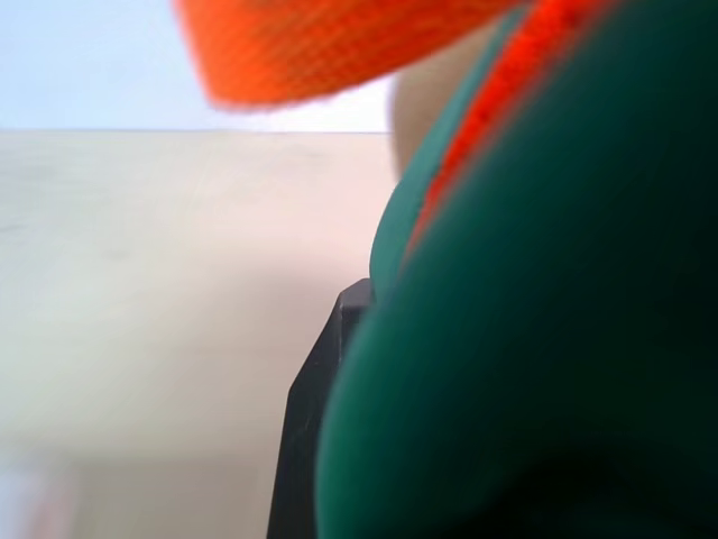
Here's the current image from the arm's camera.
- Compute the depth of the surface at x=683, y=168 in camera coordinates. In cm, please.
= 4.3
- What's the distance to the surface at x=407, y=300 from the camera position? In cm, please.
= 6.3
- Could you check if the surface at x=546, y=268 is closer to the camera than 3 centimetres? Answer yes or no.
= No.
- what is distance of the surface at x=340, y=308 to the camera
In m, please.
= 0.086
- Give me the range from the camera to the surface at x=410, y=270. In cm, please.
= 6.4
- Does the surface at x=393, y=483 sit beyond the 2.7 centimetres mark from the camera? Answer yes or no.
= Yes.
